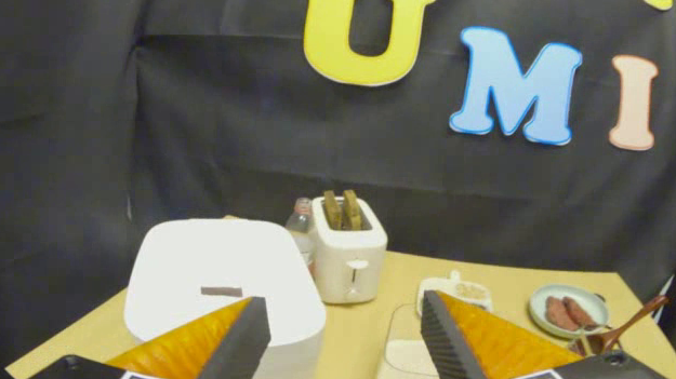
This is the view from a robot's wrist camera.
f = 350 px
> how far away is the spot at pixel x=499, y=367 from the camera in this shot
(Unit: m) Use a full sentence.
Seen from the camera, the spot at pixel x=499, y=367 lies at a depth of 0.086 m.
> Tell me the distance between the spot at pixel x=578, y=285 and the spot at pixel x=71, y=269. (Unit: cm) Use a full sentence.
The vector from the spot at pixel x=578, y=285 to the spot at pixel x=71, y=269 has a length of 145.1 cm.
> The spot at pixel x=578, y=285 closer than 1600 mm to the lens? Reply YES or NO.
YES
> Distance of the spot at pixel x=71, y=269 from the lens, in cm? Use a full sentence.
The spot at pixel x=71, y=269 has a depth from the camera of 80.5 cm.
